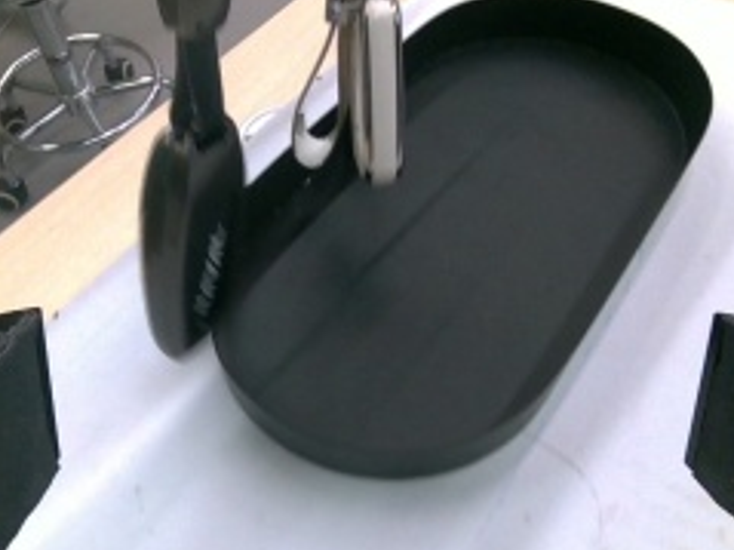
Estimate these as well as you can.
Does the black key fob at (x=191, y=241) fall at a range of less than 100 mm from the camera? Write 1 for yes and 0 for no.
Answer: 0
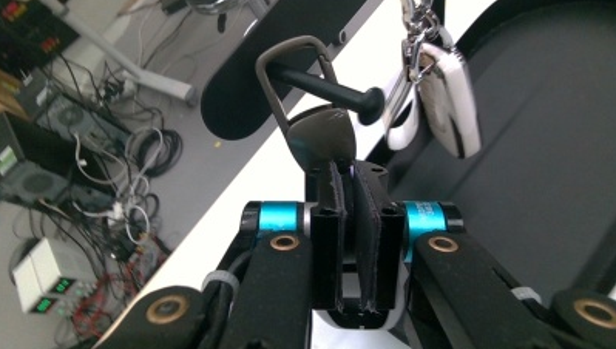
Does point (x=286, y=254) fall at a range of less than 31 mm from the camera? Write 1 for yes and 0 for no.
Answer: 0
